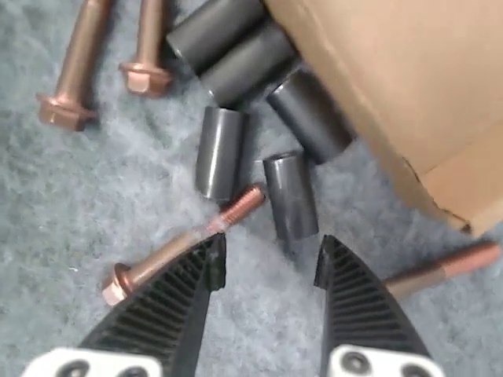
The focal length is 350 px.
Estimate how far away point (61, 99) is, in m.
0.132
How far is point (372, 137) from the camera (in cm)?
13.1
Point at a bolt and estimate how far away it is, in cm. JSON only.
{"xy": [147, 80], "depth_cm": 13.0}
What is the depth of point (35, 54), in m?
0.140
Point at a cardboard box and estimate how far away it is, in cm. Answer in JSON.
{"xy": [411, 70], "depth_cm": 15.1}
